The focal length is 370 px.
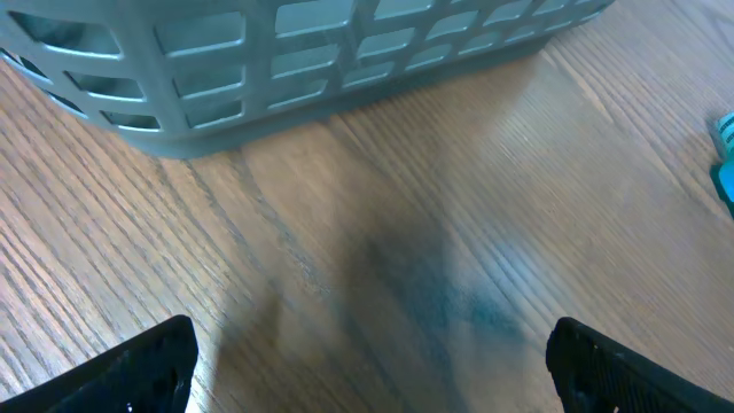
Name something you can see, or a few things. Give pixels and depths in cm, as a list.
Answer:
- brown wooden table (460,230): 21.6 cm
- grey plastic basket (287,57): 14.3 cm

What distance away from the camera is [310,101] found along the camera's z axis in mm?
175

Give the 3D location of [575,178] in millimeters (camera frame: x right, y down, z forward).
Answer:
(141, -20, 254)

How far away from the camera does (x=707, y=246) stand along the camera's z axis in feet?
0.867

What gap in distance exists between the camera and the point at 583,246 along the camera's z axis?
23.5 centimetres

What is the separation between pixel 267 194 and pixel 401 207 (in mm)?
74

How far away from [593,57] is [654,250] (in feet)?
0.544

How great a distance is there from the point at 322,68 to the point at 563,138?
194 millimetres

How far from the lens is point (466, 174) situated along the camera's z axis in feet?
0.759

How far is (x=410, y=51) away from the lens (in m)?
0.176

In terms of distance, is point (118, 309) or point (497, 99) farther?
point (497, 99)

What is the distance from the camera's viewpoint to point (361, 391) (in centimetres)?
17.2

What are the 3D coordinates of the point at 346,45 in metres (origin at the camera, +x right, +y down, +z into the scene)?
(-0.009, -0.064, 0.146)

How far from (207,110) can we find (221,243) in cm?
6.5

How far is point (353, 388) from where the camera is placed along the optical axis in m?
0.172

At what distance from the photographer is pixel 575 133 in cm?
27.0

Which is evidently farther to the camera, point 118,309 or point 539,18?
point 539,18

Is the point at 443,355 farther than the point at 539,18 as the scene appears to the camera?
No
